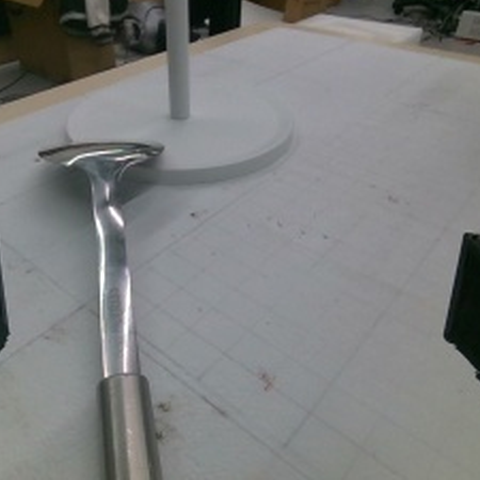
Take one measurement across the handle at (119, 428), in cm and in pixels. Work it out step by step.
Actual size ≈ 2.1 cm
Edges: (102, 430), (153, 426)
Size in the image = √((153 - 102)² + (430 - 426)²) = 51 px
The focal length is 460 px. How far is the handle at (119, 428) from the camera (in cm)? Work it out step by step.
Depth = focal length × actual size / size in the image = 460 × 2.1 / 51 = 18.9 cm
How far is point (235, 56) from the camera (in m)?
0.621
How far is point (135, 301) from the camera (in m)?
0.258
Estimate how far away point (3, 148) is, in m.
0.412
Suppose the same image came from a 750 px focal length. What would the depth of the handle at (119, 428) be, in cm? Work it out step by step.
Depth = focal length × actual size / size in the image = 750 × 2.1 / 51 = 30.9 cm
